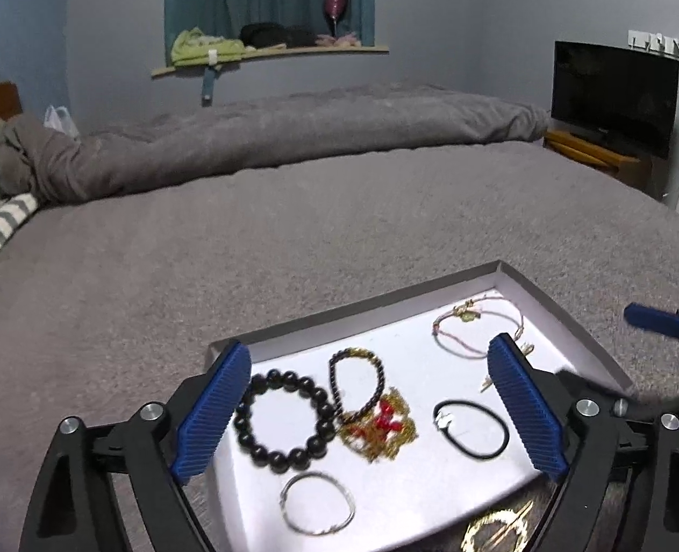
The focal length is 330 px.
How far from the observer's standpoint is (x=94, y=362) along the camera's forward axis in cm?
27.6

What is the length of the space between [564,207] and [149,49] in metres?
2.296

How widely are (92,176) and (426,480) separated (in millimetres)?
909

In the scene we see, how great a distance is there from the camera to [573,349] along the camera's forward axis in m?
0.227

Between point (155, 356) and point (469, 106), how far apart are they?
38.66 inches

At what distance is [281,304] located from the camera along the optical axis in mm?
347

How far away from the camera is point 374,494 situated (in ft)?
0.588

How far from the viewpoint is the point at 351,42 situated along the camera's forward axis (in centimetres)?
191.2

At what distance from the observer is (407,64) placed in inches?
78.52

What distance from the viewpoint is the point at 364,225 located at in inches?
18.60

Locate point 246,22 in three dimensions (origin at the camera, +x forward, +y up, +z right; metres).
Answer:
(1.958, 1.945, -0.787)

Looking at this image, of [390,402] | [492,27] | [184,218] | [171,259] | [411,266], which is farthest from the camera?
[492,27]

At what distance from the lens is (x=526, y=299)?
280 mm

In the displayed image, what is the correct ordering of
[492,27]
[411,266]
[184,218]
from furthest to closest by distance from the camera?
[492,27] > [184,218] > [411,266]

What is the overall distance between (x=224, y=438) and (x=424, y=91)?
1285 mm

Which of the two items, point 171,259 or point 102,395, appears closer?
point 102,395

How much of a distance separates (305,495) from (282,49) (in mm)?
2277

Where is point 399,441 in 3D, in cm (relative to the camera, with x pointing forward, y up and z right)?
(20.9, -11.6, 3.9)

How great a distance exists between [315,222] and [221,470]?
376 mm

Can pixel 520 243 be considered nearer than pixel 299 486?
No

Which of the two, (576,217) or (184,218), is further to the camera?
(184,218)

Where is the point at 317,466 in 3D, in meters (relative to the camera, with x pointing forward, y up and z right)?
(0.200, -0.130, -0.017)

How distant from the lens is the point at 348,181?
2.040 feet
